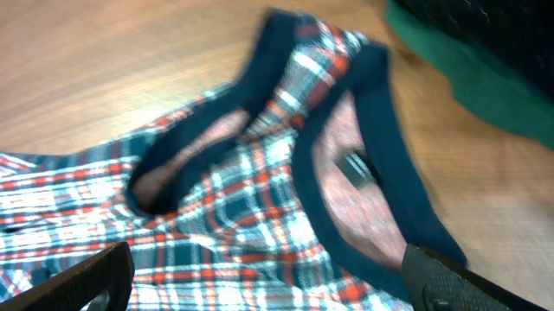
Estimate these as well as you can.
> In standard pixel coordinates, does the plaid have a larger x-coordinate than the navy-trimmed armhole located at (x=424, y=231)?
no
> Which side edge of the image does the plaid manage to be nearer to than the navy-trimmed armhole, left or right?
left
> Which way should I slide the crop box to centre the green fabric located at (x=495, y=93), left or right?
right
